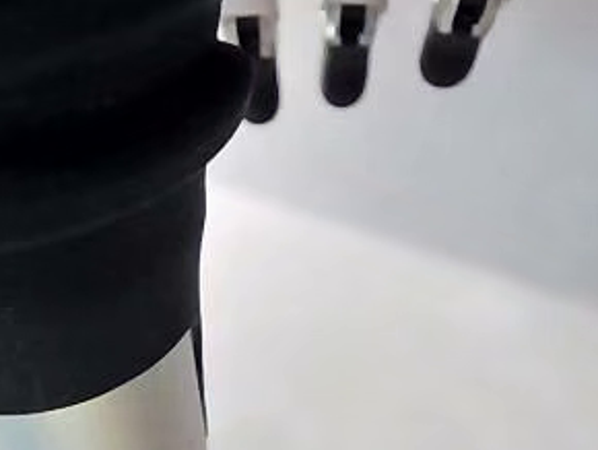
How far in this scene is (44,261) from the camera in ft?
0.219

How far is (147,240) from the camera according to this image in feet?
0.232

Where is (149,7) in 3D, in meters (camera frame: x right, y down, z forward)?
(-0.012, -0.018, 0.051)

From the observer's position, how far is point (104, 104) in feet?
0.189

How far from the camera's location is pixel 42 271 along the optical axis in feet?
0.221

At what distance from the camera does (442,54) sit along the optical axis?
0.178 metres

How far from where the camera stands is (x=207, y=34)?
0.062m

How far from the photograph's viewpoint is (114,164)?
0.197 feet

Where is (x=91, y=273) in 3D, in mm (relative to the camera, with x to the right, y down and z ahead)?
(-23, 5, 69)

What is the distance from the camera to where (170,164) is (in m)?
0.063

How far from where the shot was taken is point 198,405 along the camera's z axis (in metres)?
0.097

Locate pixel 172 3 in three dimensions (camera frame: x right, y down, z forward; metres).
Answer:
(-0.011, -0.019, 0.052)
